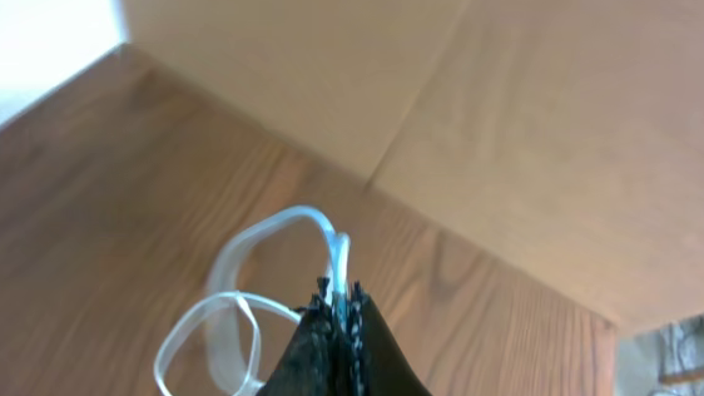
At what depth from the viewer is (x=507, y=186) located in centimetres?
48.5

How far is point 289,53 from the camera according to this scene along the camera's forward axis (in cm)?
47.0

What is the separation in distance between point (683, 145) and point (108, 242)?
22.79 inches

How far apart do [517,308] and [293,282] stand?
11.24 inches

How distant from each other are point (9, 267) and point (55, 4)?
30.1 cm

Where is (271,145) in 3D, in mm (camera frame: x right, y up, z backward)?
(-112, 72, -558)

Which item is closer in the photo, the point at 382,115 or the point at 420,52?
the point at 420,52

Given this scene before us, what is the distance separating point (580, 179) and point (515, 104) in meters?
0.12

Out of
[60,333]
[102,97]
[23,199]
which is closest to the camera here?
[60,333]

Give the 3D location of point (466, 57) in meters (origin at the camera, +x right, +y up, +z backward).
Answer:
(0.109, 0.134, -0.389)

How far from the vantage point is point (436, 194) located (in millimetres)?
543

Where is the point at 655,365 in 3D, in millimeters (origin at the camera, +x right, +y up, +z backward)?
(906, -499, -1247)

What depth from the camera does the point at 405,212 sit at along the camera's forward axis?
556 millimetres

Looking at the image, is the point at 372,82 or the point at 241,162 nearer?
the point at 372,82

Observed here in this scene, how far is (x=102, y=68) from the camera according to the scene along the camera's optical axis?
1.827 feet

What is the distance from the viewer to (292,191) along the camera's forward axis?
529 millimetres

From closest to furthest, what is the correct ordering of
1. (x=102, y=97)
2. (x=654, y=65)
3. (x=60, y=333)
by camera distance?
(x=654, y=65), (x=60, y=333), (x=102, y=97)

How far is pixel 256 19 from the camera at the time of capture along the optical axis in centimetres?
45.2

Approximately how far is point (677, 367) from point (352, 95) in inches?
55.04

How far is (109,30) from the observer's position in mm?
543

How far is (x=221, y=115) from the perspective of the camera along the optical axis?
56.4cm

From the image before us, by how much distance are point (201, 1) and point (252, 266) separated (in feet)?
1.04

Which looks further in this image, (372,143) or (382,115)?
(372,143)
